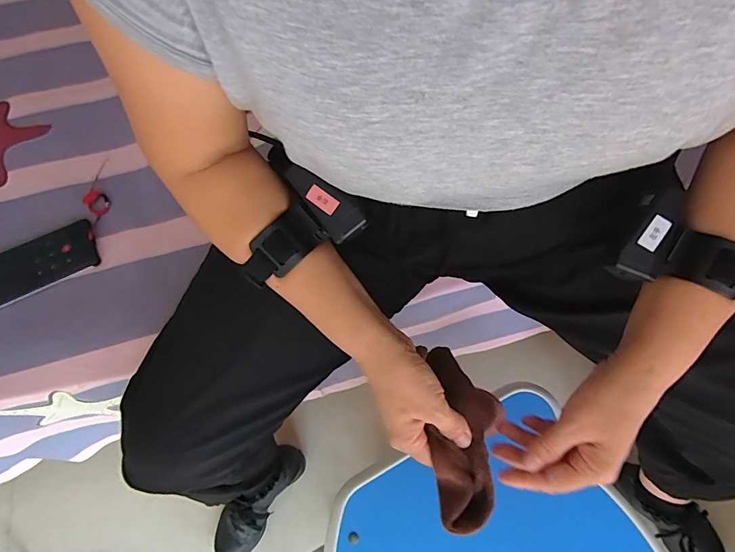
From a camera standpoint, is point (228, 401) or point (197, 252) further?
point (197, 252)

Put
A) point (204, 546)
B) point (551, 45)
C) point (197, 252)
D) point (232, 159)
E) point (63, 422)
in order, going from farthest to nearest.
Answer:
point (204, 546) > point (63, 422) > point (197, 252) > point (232, 159) > point (551, 45)

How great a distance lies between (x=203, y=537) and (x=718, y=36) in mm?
968

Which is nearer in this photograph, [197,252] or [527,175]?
[527,175]

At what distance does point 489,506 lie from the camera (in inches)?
13.07

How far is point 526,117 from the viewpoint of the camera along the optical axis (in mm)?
220

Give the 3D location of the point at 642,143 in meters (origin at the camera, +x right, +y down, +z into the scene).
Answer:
(0.143, -0.069, 0.222)

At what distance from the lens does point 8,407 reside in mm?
485

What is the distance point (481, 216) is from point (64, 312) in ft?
1.577

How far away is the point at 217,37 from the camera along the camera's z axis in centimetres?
21.8

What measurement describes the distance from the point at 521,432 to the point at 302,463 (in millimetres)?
578

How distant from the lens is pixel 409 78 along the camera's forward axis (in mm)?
206

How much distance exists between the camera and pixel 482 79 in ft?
0.688

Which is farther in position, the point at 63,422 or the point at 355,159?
the point at 63,422

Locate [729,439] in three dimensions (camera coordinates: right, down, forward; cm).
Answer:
(35.5, 16.0, 41.6)

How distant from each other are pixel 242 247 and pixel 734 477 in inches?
20.75

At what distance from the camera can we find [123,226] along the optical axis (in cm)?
56.1

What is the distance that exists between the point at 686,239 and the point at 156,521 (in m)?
0.940

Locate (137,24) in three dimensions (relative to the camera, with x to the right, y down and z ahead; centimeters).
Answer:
(-11.3, -12.3, 21.5)

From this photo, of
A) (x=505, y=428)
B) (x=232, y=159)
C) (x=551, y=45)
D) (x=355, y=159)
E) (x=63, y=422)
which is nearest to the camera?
(x=551, y=45)

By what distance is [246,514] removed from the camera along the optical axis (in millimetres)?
723

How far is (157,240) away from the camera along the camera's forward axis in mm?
550

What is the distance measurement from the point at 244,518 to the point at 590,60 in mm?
787
